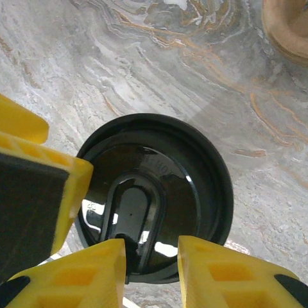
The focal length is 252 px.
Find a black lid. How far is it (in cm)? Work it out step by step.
Pixel: (154, 193)
Endpoints: (155, 113), (155, 284)
Size in pixels = 284 − 113 = 171 px
Physical size ≈ 7.9 cm
Distance = focal length × physical size ÷ size in pixels = 252 × 7.9 ÷ 171 = 11.6 cm
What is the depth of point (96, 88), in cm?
24.8
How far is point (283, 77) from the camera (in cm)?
20.0
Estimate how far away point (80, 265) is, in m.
0.07
